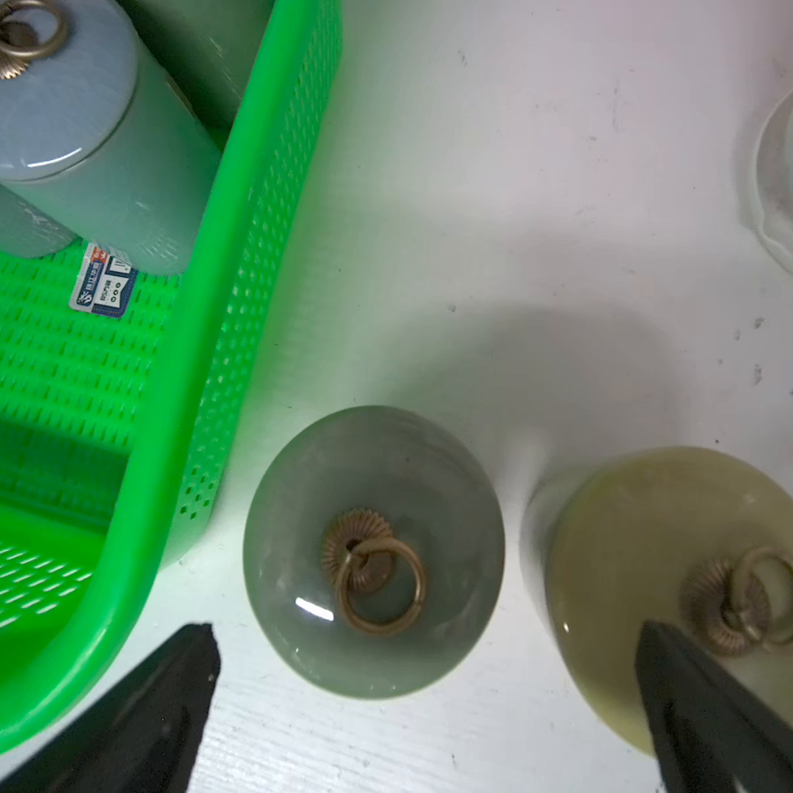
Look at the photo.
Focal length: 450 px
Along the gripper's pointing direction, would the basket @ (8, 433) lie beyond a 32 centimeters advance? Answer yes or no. no
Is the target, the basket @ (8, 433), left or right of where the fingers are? left
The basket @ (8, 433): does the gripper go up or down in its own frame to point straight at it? down
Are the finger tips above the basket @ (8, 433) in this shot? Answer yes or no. no
